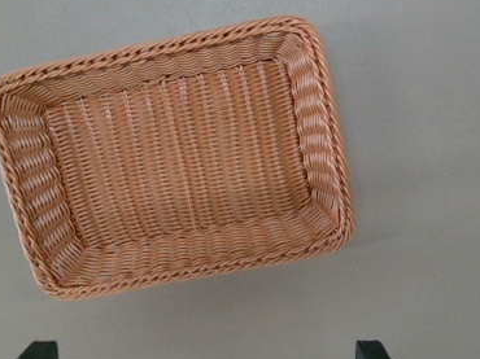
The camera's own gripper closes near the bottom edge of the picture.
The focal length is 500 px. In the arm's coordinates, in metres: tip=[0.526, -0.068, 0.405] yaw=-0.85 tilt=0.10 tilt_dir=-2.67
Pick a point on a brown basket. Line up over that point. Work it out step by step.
Brown basket: at (165, 53)
Where the gripper would land: (240, 150)
Error right in the image ~ -0.068 m
Error up in the image ~ 0.105 m
Image right, in the arm's axes = (cos(yaw), sin(yaw)) = (cos(-0.85), sin(-0.85)) = (0.660, -0.751)
Image up, in the arm's axes = (-sin(yaw), cos(yaw)) = (0.751, 0.660)
Move = error right * image right + error up * image up = -0.068 * (0.660, -0.751) + 0.105 * (0.751, 0.660) = (0.034, 0.120) m
Target = tip + move = (0.526, -0.068) + (0.034, 0.120) = (0.560, 0.052) m
Length of the move = sqrt(0.034**2 + 0.120**2) = 0.125 m
Already lined up (within 0.02 m)? 0.125 >= 0.02, so no
